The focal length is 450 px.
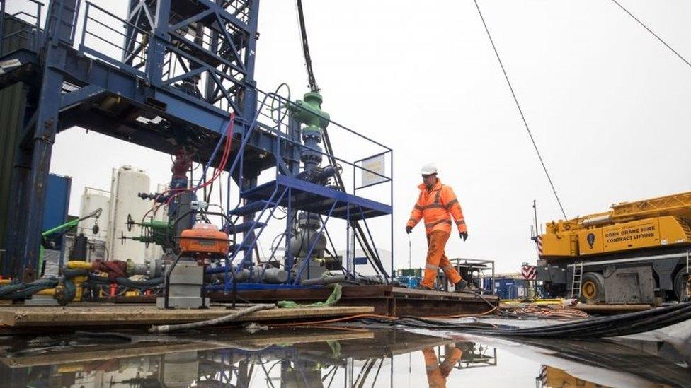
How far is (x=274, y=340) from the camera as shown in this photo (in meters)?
3.27

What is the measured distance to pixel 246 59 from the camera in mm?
11125

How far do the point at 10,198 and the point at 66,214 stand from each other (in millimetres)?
6551

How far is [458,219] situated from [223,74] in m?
6.39

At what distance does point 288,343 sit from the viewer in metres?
3.13

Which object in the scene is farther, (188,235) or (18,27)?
(18,27)

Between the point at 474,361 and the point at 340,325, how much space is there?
2205 mm

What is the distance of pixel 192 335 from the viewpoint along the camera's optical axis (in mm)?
3441

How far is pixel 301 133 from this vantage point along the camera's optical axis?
930 cm

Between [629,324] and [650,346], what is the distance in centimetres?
35

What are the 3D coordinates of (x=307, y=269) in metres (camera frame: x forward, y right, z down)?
(6.83, -0.58, 1.16)

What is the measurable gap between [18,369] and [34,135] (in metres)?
6.99

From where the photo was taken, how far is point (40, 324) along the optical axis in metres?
3.05

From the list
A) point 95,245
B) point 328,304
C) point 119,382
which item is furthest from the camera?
point 95,245

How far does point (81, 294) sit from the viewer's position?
5.42 metres

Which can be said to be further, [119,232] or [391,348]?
[119,232]

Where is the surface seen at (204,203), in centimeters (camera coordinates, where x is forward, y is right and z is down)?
(514, -163, 11)

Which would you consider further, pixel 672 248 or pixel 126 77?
pixel 672 248

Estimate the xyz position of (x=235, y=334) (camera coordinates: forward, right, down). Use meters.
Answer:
(3.59, -0.89, 1.13)

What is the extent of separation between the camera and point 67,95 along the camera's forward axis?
25.9ft

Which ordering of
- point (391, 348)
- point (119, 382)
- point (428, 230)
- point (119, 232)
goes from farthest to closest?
point (119, 232) → point (428, 230) → point (391, 348) → point (119, 382)

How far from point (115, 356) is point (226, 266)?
288 cm

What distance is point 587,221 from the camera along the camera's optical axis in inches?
500
